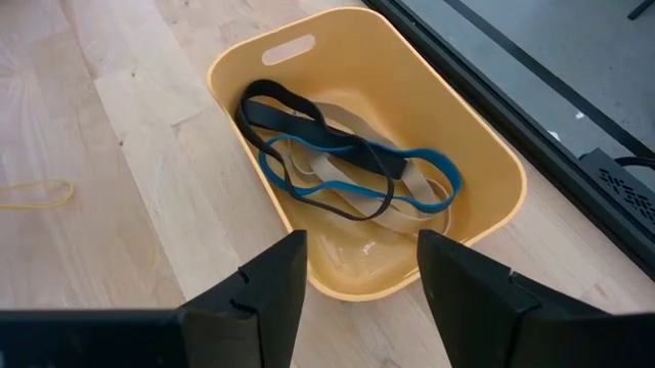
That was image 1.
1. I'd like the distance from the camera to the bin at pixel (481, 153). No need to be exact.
It's about 22 centimeters away.
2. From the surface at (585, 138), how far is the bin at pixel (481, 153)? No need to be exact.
Around 144 centimeters.
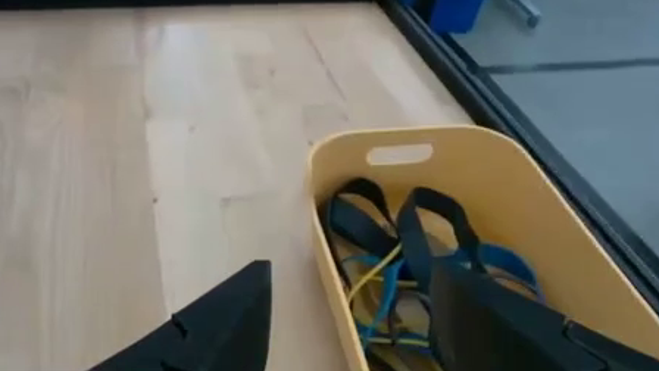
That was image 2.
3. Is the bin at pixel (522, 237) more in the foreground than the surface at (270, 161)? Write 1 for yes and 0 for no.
1
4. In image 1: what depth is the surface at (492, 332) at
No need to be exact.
Approximately 7 centimeters.
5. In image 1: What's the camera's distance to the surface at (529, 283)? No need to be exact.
Around 7 centimeters.
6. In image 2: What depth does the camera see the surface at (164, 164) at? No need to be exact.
It's 36 centimeters away.
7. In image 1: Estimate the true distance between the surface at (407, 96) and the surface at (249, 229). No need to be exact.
Looks like 16 centimeters.
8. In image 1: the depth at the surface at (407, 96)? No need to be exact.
Around 26 centimeters.
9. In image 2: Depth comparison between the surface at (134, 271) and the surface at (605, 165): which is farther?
It's the surface at (605, 165).
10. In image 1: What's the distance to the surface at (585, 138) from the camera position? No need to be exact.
I'd say 131 centimeters.
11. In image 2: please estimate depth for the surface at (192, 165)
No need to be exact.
Around 37 centimeters.
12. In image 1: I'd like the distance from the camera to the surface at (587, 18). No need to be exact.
Roughly 162 centimeters from the viewpoint.
